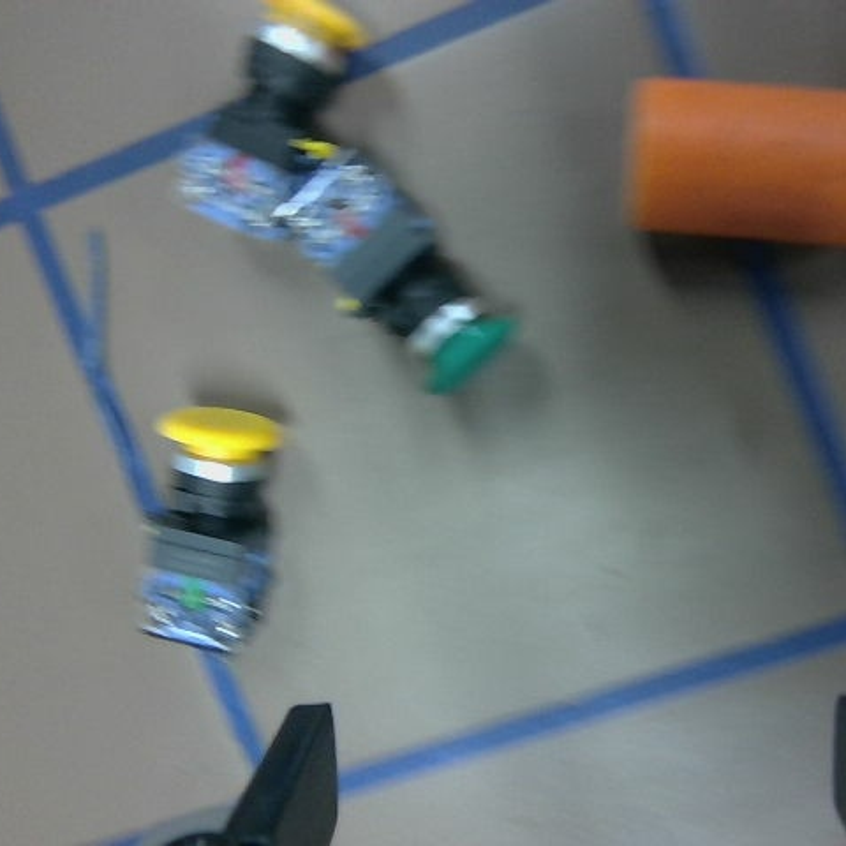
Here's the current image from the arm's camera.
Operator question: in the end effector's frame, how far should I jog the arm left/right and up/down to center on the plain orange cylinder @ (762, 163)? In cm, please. 5.9 cm to the right and 12.4 cm up
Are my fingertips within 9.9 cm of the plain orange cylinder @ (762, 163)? No
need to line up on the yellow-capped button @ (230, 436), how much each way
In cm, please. 10.9 cm to the left and 4.1 cm up
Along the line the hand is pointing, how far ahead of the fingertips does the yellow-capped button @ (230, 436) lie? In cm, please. 12.1 cm
